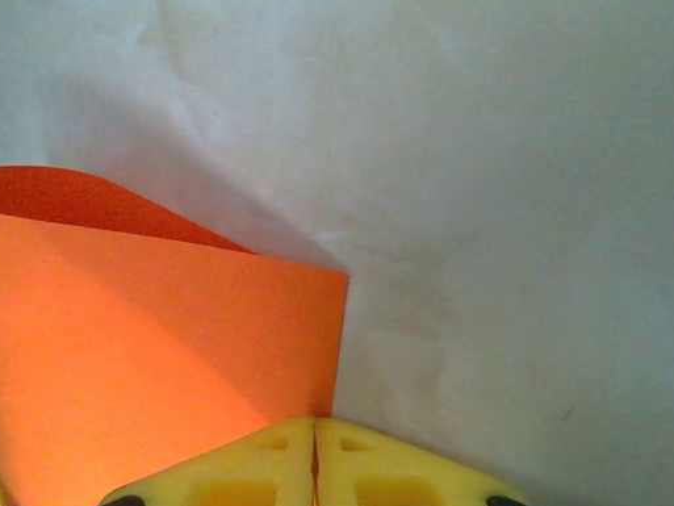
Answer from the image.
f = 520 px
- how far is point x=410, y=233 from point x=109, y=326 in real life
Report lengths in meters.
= 0.062
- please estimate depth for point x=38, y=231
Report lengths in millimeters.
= 95
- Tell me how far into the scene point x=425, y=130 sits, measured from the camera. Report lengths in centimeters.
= 6.6
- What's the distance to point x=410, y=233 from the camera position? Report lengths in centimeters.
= 7.2
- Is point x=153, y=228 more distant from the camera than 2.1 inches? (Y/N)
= Y.
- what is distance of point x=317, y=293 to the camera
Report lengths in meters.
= 0.083
